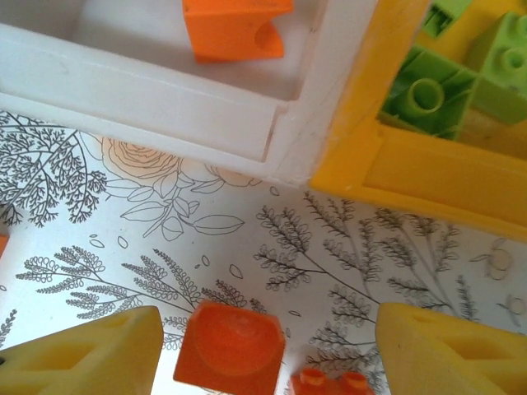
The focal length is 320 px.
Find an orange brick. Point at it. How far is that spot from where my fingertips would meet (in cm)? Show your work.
Where the fingertips would meet: pixel (270, 319), depth ≈ 9.3 cm
Orange brick: pixel (230, 350), depth ≈ 10.6 cm
Forward = object depth − fingertip depth = 10.6 − 9.3 = 1.3 cm
Right of the fingertips ≈ -1.3 cm
Down from the fingertips ≈ 1.5 cm
Straight-line distance = √(forward² + right² + down²) = √(1.3² + (-1.3)² + 1.5²) = 2.4 cm
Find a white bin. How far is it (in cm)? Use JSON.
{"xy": [165, 99], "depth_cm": 9.7}
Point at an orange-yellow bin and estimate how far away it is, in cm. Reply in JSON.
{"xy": [428, 177], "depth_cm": 9.9}
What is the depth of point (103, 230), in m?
0.131
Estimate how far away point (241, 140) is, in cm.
10.1
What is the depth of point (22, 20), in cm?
10.8
